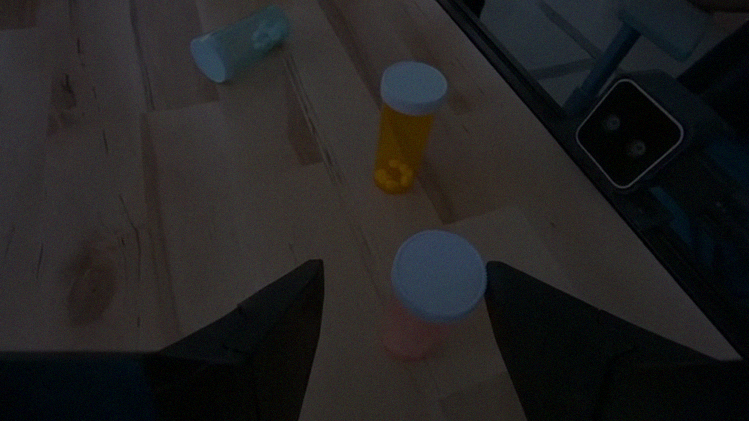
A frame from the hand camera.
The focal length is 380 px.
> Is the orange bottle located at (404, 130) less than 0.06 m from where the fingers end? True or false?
False.
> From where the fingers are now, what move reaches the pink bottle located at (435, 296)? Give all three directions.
0.006 m to the right / 0.001 m down / 0.007 m back.
